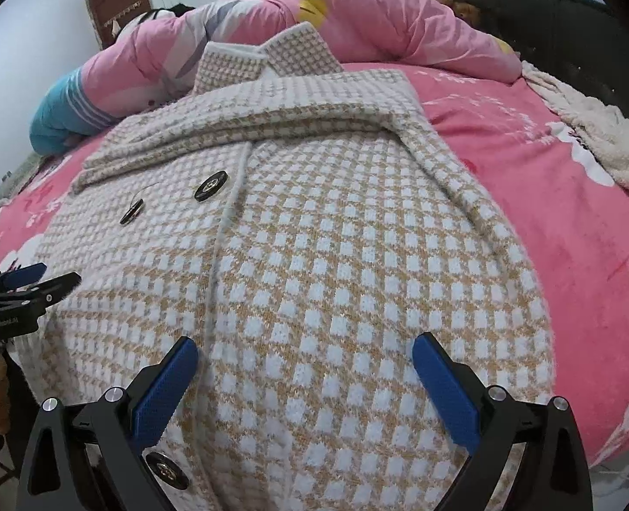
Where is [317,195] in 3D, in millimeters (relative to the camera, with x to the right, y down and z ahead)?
(2, -35, 154)

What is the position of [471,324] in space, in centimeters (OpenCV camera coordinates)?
(7.0, 3.0, 10.2)

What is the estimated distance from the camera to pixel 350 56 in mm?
487

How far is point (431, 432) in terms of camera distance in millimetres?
80

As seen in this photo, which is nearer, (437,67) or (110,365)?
(110,365)

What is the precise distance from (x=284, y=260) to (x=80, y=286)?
0.471 ft

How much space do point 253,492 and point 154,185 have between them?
0.756ft

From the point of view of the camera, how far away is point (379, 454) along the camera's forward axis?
7.8 cm

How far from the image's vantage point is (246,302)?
0.111 m

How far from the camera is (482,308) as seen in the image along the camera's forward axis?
0.343 feet

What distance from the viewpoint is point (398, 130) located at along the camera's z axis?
19.7 centimetres

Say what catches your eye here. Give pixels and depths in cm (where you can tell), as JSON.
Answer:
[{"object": "rolled pink quilt", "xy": [371, 27]}, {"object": "coat", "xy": [328, 261], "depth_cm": 12.3}, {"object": "button", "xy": [168, 471], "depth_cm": 7.0}, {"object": "white fleece blanket", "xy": [588, 126]}]

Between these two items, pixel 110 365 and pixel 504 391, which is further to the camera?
pixel 110 365

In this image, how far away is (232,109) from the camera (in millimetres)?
222

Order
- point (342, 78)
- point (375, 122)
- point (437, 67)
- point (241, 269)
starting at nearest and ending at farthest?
point (241, 269), point (375, 122), point (342, 78), point (437, 67)

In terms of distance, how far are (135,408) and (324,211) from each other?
0.414 feet

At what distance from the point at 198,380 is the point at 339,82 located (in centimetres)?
31.9

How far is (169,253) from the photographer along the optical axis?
5.08 inches
